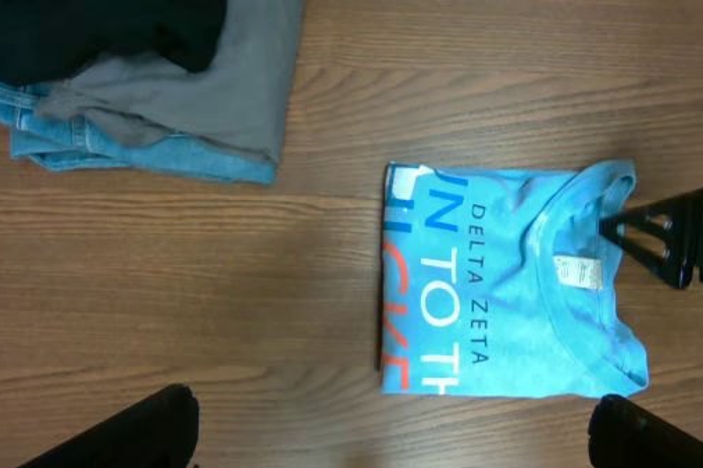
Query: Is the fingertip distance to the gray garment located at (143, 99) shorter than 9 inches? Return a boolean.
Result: false
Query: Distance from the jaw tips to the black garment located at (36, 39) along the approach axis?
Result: about 264 millimeters
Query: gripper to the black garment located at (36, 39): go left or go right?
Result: left
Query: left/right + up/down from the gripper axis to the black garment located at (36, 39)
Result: 245 millimeters left, then 68 millimeters up
